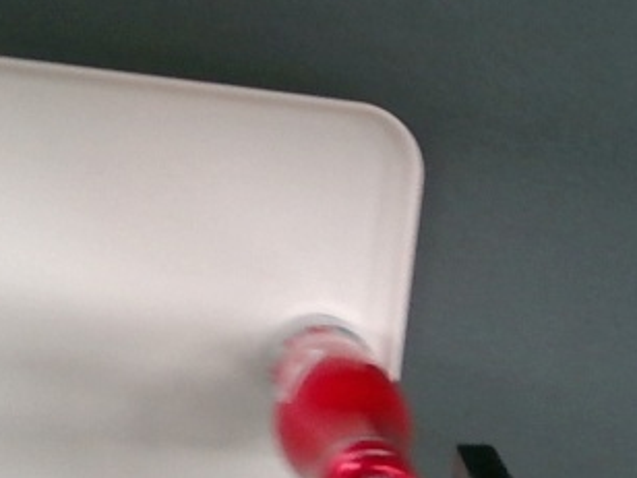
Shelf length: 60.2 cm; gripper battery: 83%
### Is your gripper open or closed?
I can't tell, because only a small dark piece that may be part of the gripper shows at the bottom edge.

### If you stretched a string from the surface at [443, 61] straight to the surface at [137, 30], how long would it be in cm? Reply in plain English.
distance from the surface at [443, 61] to the surface at [137, 30] is roughly 15.1 centimeters

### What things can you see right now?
I can see a red bottle-like object, a white tray, a dark grey-green surface and a small black piece at the bottom edge.

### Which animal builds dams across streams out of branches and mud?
Beavers build dams out of branches and mud.

### How much larger is the depth of the surface at [251, 447] than that of the bottle at [344, 431] in cm? Reply in plain English.
With the bottle at [344, 431] set to zero depth, the surface at [251, 447] sits at 14.1 centimeters.

### How far from the camera would you say the surface at [547, 257] is in cm? Reply in plain English.
The range from the camera to the surface at [547, 257] is 40.5 centimeters.

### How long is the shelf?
The shelf is 60.2 cm long.

### Tell me how far into the scene the surface at [443, 61] sits, measured from the camera. Measure in cm. Reply in plain English.
Along the camera's viewing axis, the surface at [443, 61] is 39.4 centimeters out.

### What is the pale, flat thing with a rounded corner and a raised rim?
It looks like a white tray.

